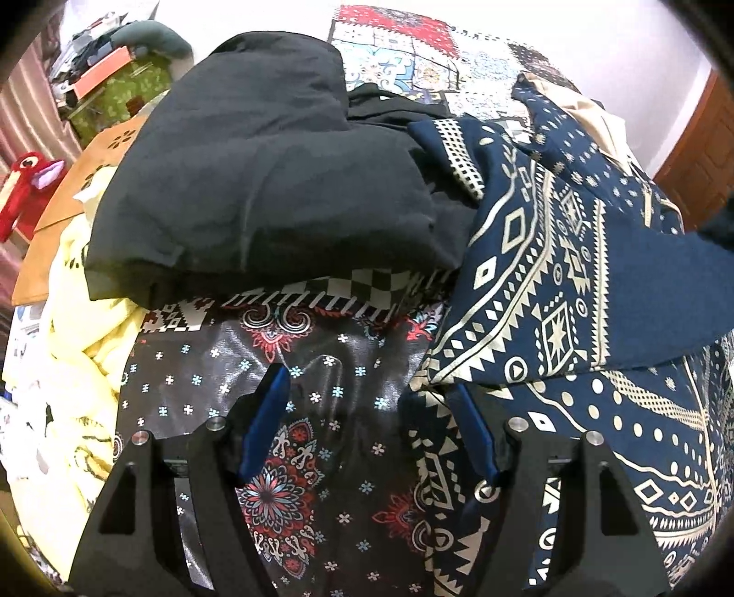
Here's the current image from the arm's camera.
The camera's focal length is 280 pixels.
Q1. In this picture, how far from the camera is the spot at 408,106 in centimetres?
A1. Roughly 21.0 cm.

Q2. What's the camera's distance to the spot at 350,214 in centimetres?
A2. Roughly 9.2 cm.

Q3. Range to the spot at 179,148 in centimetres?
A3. Roughly 9.8 cm.

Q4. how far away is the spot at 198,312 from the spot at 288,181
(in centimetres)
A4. Roughly 11.8 cm.

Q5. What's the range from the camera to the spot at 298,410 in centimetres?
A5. Roughly 14.4 cm.

